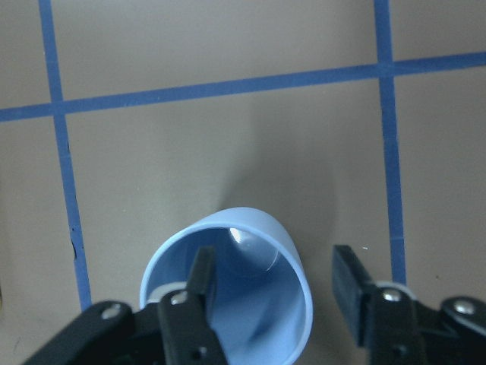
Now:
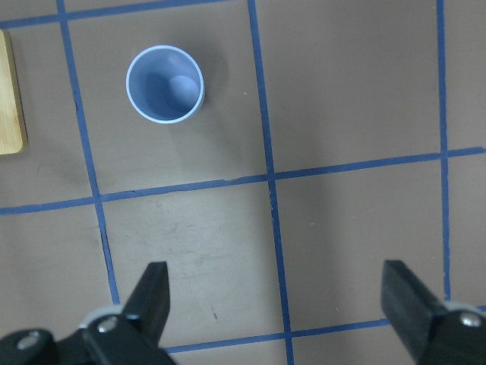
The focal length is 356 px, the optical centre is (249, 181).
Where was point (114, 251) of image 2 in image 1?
out of view
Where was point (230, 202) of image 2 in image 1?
out of view
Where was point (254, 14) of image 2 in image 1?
[391, 107]
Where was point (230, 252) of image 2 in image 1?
out of view
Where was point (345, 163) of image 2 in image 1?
out of view
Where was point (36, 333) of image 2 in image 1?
on the gripper
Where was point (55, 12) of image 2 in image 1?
[49, 102]
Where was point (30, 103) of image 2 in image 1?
[5, 244]
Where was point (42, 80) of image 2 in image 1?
[24, 208]
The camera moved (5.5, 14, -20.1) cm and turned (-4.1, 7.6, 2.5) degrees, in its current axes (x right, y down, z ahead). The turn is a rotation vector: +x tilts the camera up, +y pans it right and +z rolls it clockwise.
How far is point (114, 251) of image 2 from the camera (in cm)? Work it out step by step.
Match in image 1: out of view, so can't triangulate
Depth by eye ≈ 49.4 cm
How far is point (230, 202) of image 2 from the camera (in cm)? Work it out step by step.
Match in image 1: out of view, so can't triangulate
Depth by eye ≈ 48.7 cm
